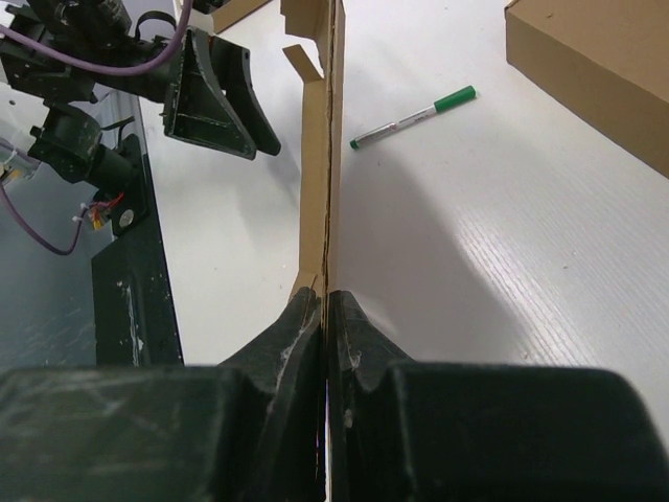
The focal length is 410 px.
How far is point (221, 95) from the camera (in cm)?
37.8
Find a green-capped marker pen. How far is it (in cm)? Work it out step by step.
Pixel: (465, 94)
Edge pixels: (351, 146), (475, 90)
Apparent size = sqrt((475 - 351)**2 + (146 - 90)**2) = 136 px
True size ~ 14.1 cm
Distance from the camera = focal length * true size / apparent size = 410 * 14.1 / 136 = 42.5 cm
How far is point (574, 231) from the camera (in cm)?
32.8
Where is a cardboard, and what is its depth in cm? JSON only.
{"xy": [596, 54], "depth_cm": 31.2}
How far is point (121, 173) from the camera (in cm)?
62.7
